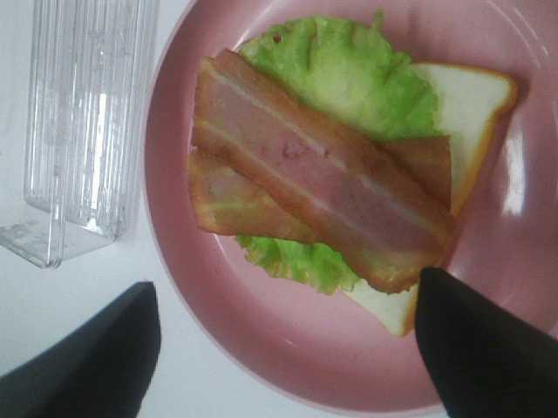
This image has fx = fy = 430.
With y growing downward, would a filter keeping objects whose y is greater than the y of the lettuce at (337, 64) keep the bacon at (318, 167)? yes
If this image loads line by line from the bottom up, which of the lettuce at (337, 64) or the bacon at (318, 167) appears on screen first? the bacon
